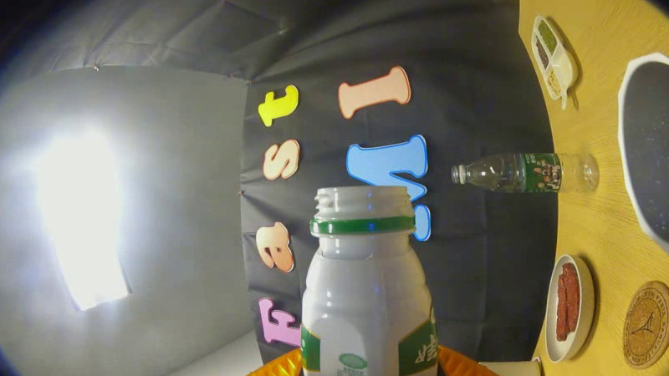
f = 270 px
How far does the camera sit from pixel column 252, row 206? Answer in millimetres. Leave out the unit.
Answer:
1257
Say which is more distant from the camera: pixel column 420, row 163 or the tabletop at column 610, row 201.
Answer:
pixel column 420, row 163
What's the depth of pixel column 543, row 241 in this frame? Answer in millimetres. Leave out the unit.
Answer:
558
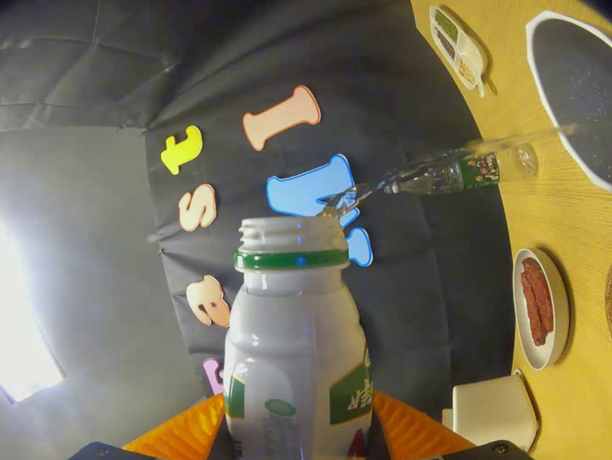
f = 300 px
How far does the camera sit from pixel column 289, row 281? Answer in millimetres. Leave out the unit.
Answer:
88
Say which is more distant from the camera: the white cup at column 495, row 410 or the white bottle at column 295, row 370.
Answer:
white cup
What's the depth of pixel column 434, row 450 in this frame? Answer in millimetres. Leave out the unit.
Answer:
66
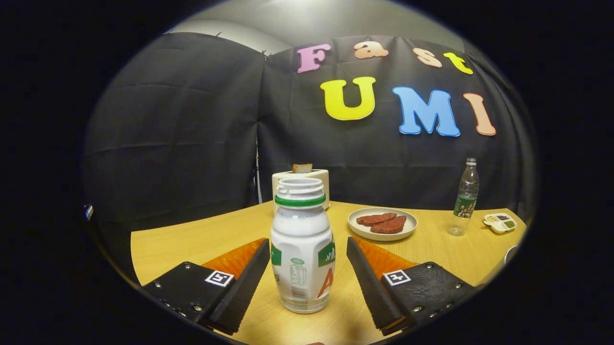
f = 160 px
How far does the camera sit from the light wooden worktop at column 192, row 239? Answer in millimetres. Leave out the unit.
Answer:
242
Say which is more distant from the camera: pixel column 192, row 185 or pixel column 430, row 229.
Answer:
pixel column 192, row 185
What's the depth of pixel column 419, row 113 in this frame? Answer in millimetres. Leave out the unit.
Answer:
558
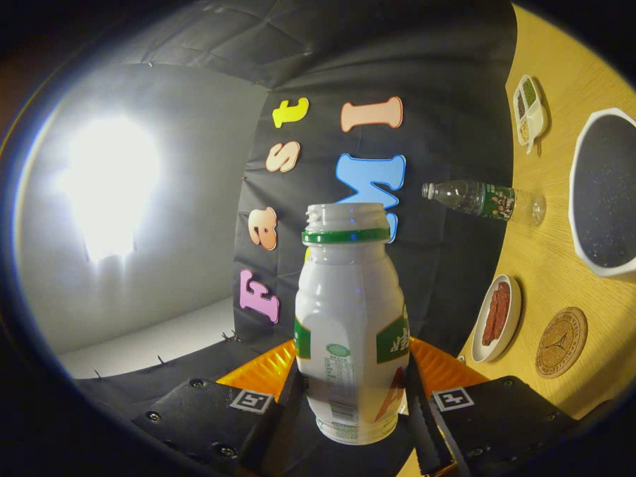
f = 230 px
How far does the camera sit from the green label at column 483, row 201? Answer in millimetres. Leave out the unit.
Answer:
287
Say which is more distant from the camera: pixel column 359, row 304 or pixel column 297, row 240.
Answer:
pixel column 297, row 240
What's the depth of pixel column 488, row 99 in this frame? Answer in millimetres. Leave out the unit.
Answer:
517
